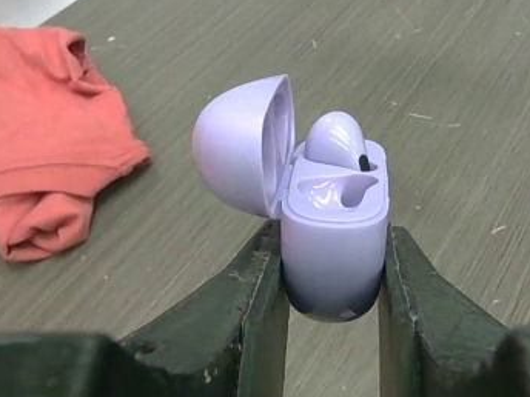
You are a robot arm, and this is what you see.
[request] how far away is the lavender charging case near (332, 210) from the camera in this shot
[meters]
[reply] 0.11 meters.
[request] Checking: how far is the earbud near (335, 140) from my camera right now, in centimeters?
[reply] 13 centimeters.
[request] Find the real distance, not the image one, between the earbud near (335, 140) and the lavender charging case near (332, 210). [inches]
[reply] 1 inch.
